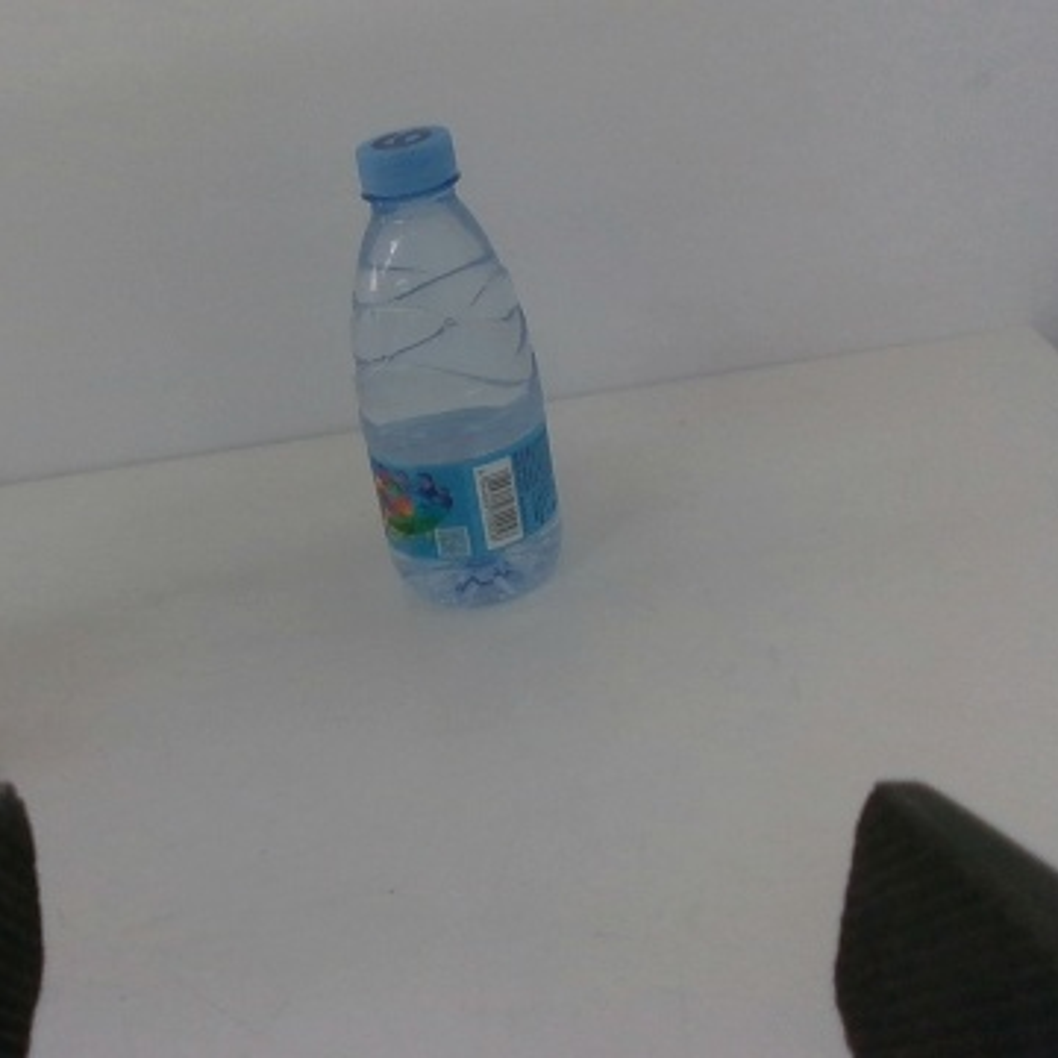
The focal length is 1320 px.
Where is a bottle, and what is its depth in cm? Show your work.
Location: (451, 407)
Edge pixels: (405, 130), (484, 602)
Apparent size = sqrt((484 - 405)**2 + (602 - 130)**2) = 479 px
Physical size ~ 16.7 cm
Distance = focal length * physical size / apparent size = 1320 * 16.7 / 479 = 46.0 cm
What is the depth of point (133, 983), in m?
0.353
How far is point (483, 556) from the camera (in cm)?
47.6
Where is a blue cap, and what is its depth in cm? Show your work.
Location: (407, 160)
Edge pixels: (361, 171), (453, 153)
Apparent size = sqrt((453 - 361)**2 + (171 - 153)**2) = 94 px
Physical size ~ 3.0 cm
Distance = focal length * physical size / apparent size = 1320 * 3.0 / 94 = 42.1 cm
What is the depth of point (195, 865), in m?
0.391
